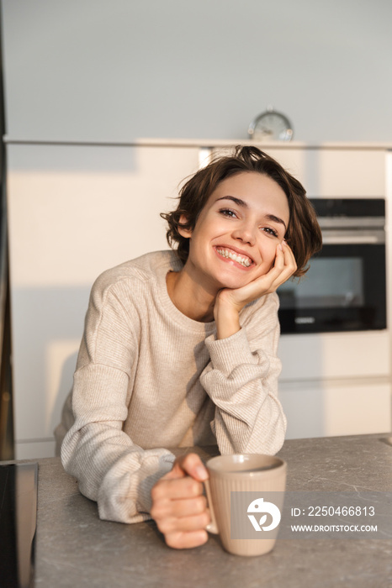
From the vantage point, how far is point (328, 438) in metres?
1.21

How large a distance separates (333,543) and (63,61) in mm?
2538

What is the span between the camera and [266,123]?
279 cm

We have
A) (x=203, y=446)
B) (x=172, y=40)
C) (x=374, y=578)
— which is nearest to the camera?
(x=374, y=578)

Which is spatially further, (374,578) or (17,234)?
(17,234)

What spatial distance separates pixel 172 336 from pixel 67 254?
1.24m

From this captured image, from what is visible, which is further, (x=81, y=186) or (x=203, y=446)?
(x=81, y=186)

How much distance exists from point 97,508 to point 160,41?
100 inches

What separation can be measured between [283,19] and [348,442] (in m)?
2.52

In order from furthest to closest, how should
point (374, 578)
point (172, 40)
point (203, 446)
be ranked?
point (172, 40)
point (203, 446)
point (374, 578)

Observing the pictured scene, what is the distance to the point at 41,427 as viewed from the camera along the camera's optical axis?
2402 mm

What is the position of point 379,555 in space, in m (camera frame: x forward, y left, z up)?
(0.64, -0.20, -0.29)

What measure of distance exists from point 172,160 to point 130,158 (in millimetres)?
182

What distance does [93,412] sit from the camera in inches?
39.5

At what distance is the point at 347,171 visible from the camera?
106 inches

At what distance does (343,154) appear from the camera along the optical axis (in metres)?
2.67

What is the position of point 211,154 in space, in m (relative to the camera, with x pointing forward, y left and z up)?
(2.37, -0.06, 0.57)

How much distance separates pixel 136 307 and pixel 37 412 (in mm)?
1308

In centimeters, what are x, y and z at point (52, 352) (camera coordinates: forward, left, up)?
(241, 60, -24)

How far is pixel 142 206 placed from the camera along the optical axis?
8.22 feet

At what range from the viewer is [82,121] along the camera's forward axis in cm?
265

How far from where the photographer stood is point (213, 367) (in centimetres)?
119

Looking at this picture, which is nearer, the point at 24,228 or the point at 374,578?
the point at 374,578
